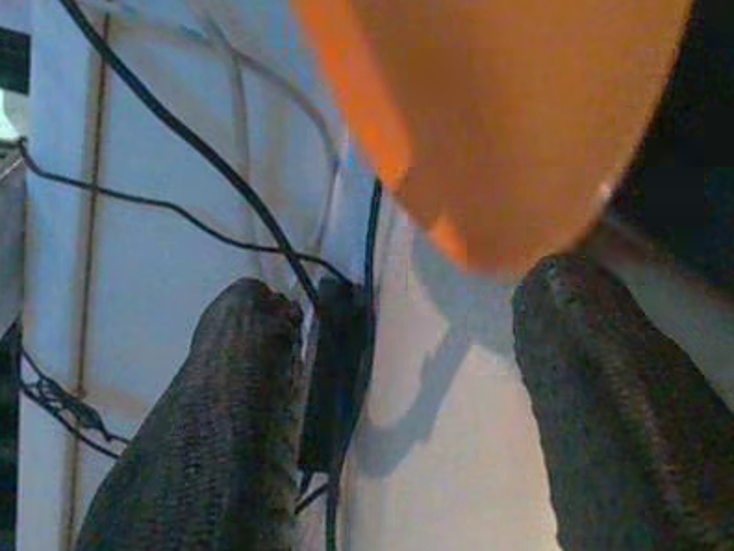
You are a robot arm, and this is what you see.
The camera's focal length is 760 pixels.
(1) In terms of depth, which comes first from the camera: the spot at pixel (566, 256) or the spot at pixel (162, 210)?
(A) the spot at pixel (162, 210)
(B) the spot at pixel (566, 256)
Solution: (B) the spot at pixel (566, 256)
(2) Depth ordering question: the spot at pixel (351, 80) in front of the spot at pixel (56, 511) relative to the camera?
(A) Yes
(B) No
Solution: (A) Yes
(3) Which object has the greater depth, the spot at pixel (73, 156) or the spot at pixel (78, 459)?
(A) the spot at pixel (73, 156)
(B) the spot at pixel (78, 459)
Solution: (B) the spot at pixel (78, 459)
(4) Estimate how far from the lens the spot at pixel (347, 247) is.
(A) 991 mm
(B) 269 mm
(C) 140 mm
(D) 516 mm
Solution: (D) 516 mm
